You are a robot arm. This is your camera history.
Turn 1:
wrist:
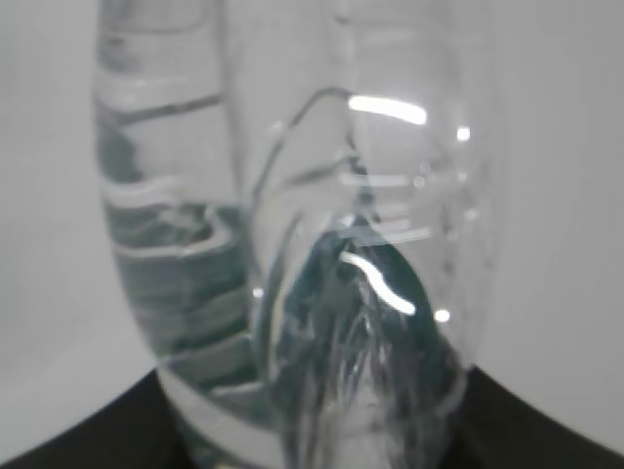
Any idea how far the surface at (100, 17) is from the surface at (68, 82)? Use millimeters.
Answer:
~55 mm
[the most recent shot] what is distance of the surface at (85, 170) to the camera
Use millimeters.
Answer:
~285 mm
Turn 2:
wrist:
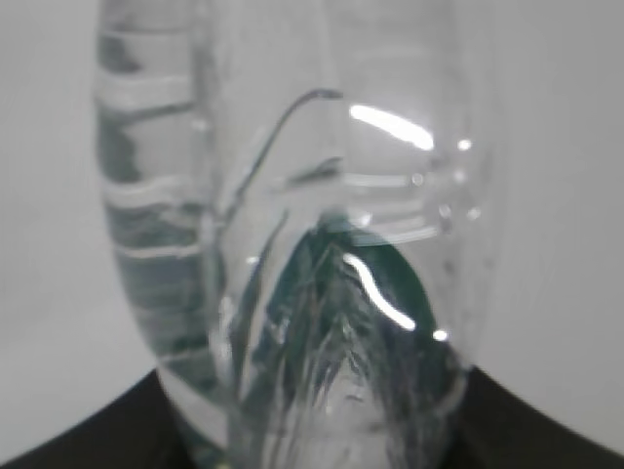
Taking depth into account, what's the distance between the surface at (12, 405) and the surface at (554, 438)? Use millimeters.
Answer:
~278 mm
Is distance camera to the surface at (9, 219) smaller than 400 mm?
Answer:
yes
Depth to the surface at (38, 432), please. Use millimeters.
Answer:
~273 mm
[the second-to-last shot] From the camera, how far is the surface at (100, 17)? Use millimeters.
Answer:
~297 mm
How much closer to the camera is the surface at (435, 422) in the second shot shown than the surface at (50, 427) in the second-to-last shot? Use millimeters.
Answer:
183 mm
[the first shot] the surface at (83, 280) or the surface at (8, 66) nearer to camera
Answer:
the surface at (8, 66)
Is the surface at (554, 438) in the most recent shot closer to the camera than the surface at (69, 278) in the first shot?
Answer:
yes
